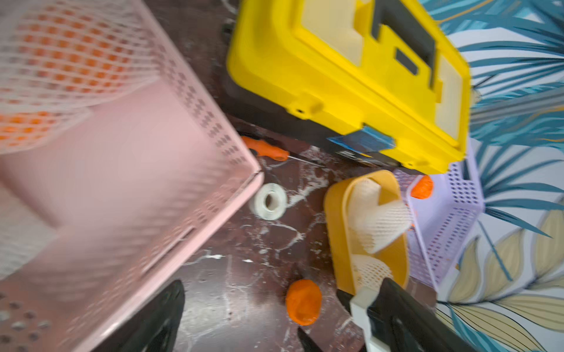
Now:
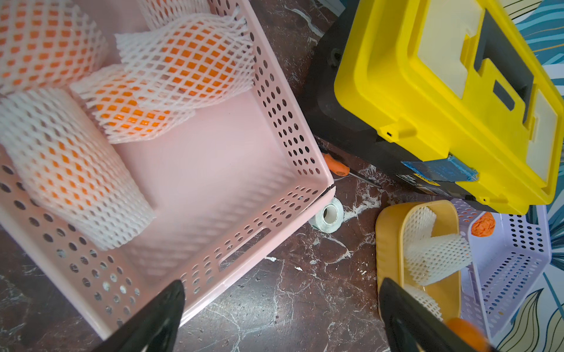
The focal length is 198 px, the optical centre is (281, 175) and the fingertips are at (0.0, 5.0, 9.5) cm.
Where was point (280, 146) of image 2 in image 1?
[207, 138]
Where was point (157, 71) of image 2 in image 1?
[11, 64]
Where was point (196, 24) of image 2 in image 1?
[52, 5]
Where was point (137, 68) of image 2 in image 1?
out of view
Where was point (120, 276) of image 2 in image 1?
[15, 312]
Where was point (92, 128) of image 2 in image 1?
out of view
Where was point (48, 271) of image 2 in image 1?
out of view
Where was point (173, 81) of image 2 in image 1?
[37, 76]
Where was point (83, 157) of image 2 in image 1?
out of view
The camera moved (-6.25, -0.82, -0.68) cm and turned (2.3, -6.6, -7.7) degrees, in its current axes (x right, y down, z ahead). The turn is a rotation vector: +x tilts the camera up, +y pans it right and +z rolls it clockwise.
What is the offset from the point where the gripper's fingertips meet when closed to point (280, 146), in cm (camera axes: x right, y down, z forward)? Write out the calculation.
Match in image 1: (207, 138)
Lens distortion: small
Corrected for the turn = (207, 138) rotated by (-2.3, 6.6, 7.7) degrees = (237, 140)
Shift in x = 237 − 280 = -43 px
Pixels from centre = 237 − 281 = -44 px
Depth = (focal length × move right − pixels from centre × move ahead) ÷ shift = (198 × (-6.25) − (-44) × (-0.68)) ÷ (-43) = (-1237.5 − 29.92) ÷ (-43) = -1267.42 ÷ (-43) = 29.5 cm
Right of the camera ≈ -0.2 cm
Down from the camera ≈ -4.1 cm
From the fingertips = (right, down, depth) − fingertips = (-0.2, -4.1, 29.5) − (0.0, 5.0, 9.5) = (-0.2, -9.1, 20.0) cm
Would closing now pinch that exact spot? no
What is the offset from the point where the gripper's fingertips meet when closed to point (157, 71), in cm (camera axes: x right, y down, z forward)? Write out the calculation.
Match in image 1: (11, 64)
Lens distortion: small
Corrected for the turn = (11, 64) rotated by (-2.3, 6.6, 7.7) degrees = (86, 59)
Shift in x = 86 − 157 = -71 px
Pixels from centre = 86 − 281 = -195 px
Depth = (focal length × move right − pixels from centre × move ahead) ÷ shift = (198 × (-6.25) − (-195) × (-0.68)) ÷ (-71) = (-1237.5 − 132.6) ÷ (-71) = -1370.1 ÷ (-71) = 19.3 cm
Right of the camera ≈ -12.1 cm
Down from the camera ≈ -9.6 cm
From the fingertips = (right, down, depth) − fingertips = (-12.1, -9.6, 19.3) − (0.0, 5.0, 9.5) = (-12.1, -14.6, 9.8) cm
Would closing now pinch that exact spot? no
